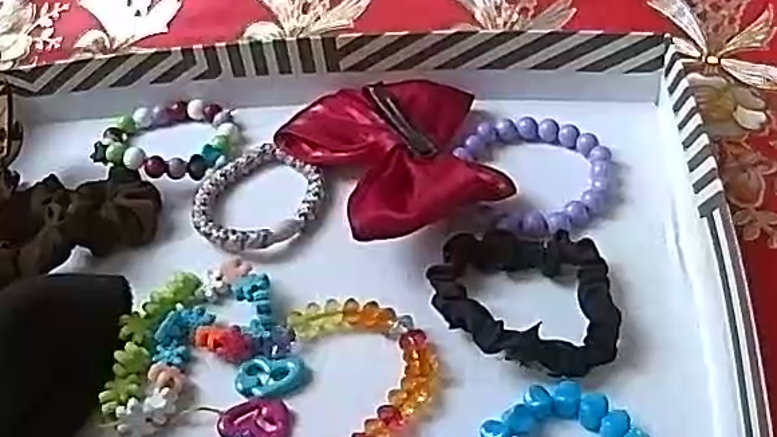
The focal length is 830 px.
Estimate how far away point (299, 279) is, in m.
0.308
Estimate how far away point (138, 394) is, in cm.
28.3
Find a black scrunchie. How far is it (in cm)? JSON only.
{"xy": [507, 254], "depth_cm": 28.5}
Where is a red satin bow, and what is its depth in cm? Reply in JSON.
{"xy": [395, 133], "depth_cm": 31.8}
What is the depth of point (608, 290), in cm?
26.1
